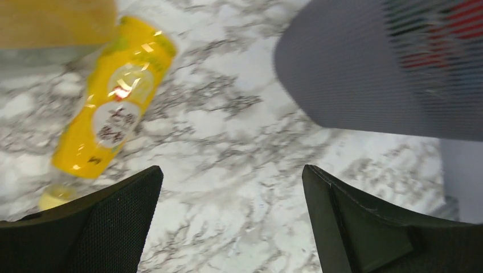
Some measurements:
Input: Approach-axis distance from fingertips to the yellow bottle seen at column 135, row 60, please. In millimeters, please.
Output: 139
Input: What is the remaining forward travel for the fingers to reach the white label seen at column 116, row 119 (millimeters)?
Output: 95
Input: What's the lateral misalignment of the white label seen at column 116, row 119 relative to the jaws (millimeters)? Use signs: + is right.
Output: -120
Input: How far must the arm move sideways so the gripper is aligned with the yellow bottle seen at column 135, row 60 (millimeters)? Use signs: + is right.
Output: -101
